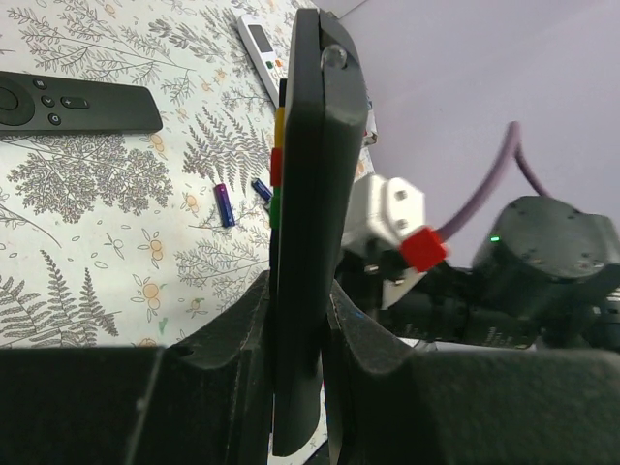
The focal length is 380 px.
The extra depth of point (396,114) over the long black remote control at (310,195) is 75 cm.
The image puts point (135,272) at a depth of 28 cm.
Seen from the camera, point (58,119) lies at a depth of 24 cm.
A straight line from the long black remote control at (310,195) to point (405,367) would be 3 cm long.
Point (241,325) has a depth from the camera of 9 cm.
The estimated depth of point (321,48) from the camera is 7 cm.
